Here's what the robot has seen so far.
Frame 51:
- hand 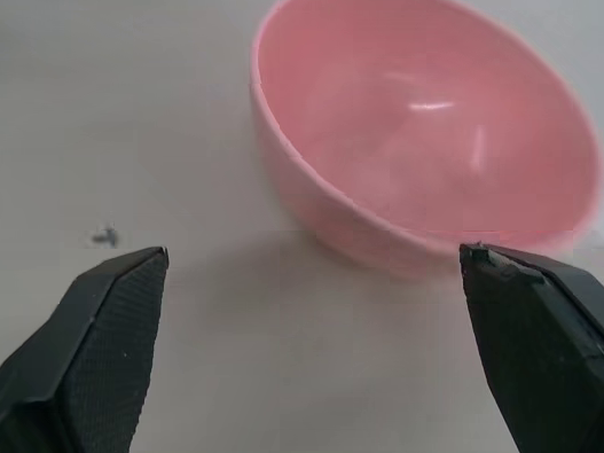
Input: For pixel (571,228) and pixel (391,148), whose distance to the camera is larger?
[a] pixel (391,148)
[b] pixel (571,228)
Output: [a] pixel (391,148)
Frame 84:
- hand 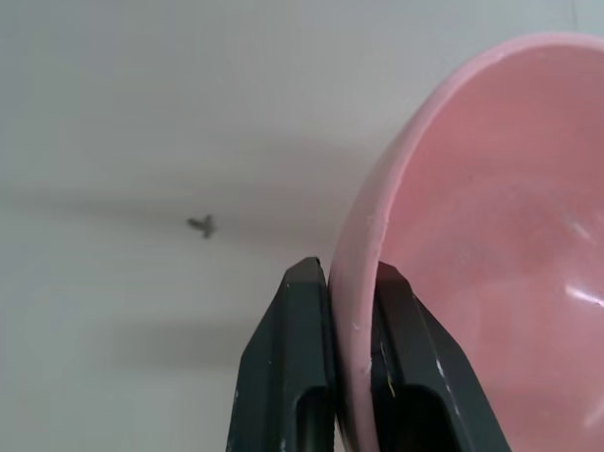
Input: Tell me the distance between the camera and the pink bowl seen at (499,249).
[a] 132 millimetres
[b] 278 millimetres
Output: [a] 132 millimetres
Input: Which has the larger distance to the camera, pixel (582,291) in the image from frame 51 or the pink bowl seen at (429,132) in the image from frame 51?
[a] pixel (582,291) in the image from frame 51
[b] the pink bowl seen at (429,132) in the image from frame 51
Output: [b] the pink bowl seen at (429,132) in the image from frame 51
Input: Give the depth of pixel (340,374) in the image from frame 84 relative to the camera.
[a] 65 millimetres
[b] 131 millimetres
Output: [a] 65 millimetres
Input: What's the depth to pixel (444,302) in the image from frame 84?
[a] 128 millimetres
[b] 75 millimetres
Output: [a] 128 millimetres
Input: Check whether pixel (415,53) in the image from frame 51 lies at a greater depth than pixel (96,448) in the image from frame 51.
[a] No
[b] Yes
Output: [b] Yes
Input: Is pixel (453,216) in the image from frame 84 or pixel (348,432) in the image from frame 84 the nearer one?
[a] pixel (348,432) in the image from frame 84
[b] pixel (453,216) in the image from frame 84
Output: [a] pixel (348,432) in the image from frame 84
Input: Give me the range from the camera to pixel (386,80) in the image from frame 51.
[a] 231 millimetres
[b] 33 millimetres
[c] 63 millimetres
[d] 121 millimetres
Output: [a] 231 millimetres
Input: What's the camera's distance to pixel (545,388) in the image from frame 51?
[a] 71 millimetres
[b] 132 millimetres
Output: [a] 71 millimetres
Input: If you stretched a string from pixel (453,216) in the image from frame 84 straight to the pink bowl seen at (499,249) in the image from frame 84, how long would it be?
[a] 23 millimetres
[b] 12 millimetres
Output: [a] 23 millimetres
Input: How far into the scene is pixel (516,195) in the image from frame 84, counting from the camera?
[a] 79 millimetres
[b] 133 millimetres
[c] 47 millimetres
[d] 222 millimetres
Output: [b] 133 millimetres
